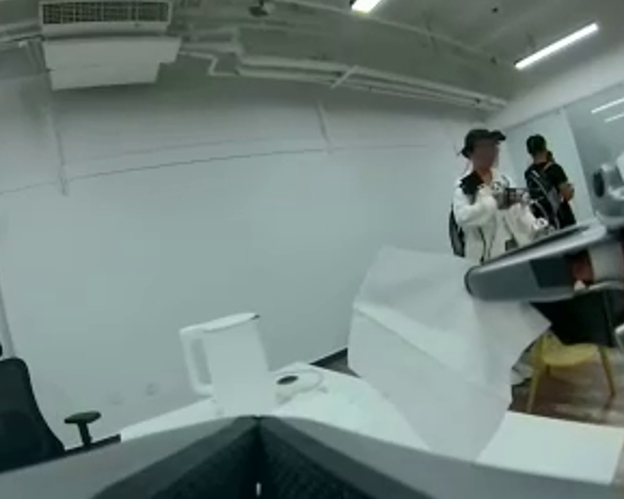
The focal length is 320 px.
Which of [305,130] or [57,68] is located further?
[305,130]

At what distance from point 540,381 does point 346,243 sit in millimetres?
1911

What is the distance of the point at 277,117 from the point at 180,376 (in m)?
2.344

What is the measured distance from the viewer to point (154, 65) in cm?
197.5

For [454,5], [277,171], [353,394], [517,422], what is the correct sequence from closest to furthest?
[517,422]
[353,394]
[277,171]
[454,5]

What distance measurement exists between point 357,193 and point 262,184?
100.9 cm

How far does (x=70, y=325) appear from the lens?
1788mm

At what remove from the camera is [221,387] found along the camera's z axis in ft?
2.227

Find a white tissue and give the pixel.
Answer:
(437,348)

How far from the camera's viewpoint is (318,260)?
9.449 feet

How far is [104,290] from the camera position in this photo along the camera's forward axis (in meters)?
1.942

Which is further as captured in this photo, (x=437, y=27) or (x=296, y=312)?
(x=437, y=27)

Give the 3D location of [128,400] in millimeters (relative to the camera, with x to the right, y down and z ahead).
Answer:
(-1267, 1074, 1923)

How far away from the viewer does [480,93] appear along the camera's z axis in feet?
12.927

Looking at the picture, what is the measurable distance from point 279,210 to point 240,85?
118.9 centimetres

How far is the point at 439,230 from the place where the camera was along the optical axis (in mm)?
3841

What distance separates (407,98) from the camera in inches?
152.25

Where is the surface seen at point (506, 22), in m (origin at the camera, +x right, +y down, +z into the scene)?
(2.594, -2.909, 3.554)
